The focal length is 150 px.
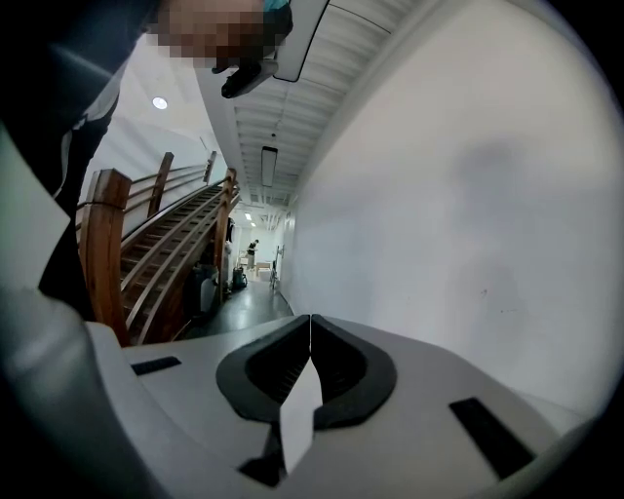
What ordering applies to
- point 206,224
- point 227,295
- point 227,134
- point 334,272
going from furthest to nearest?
point 227,295, point 206,224, point 227,134, point 334,272

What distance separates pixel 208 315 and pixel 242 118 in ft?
8.224

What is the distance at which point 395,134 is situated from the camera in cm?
51.8

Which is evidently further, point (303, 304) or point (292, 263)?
point (292, 263)

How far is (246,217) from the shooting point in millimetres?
3614

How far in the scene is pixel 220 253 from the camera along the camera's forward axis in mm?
2152

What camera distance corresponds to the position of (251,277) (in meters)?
3.767

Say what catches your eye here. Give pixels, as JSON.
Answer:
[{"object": "wooden staircase", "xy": [161, 248]}]

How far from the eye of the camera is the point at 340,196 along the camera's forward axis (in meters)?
1.017

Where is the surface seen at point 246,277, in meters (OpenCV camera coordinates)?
(-1.725, 0.761, 3.519)

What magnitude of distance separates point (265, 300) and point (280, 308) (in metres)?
0.482

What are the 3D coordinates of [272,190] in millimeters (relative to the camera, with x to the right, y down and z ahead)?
(-961, -1317, 3223)

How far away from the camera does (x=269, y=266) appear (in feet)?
12.741

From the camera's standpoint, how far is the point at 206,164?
10.978 feet

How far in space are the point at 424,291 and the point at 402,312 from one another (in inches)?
4.76

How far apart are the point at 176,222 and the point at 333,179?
2.194 m

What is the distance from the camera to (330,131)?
4.330 ft

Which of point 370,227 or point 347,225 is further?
point 347,225
